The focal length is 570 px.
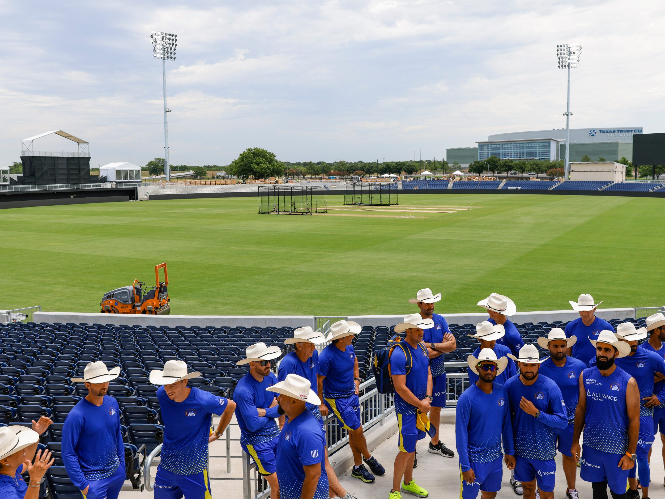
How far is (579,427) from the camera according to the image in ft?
19.9

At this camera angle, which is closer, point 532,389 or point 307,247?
point 532,389

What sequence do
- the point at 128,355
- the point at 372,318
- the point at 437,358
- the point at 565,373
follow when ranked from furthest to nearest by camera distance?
the point at 372,318 → the point at 128,355 → the point at 437,358 → the point at 565,373

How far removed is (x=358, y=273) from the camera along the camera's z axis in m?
26.8

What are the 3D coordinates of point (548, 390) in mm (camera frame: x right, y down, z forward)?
(2150, 1403, 5727)

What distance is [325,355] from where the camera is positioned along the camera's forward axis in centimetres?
689

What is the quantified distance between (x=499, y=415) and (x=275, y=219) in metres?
49.3

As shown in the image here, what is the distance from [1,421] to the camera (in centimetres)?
835

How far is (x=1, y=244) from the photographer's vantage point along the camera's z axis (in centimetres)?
3769

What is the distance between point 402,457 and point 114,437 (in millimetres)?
3114

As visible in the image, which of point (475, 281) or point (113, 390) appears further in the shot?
point (475, 281)

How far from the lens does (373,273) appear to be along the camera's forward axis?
26.9m

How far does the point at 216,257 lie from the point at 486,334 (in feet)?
87.2

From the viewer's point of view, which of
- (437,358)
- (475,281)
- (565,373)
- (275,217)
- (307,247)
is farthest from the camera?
(275,217)

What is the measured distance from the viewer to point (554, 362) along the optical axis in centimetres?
647

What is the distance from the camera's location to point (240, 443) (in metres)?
7.54

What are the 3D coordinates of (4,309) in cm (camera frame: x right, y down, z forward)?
(-1212, 222, 2081)

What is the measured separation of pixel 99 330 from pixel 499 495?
481 inches

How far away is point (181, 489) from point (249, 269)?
22744 millimetres

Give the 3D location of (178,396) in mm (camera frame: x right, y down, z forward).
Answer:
(-1470, 1399, 5407)

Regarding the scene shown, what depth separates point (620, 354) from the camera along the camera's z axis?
20.9 ft

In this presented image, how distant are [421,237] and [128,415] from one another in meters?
32.9

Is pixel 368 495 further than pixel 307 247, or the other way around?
pixel 307 247
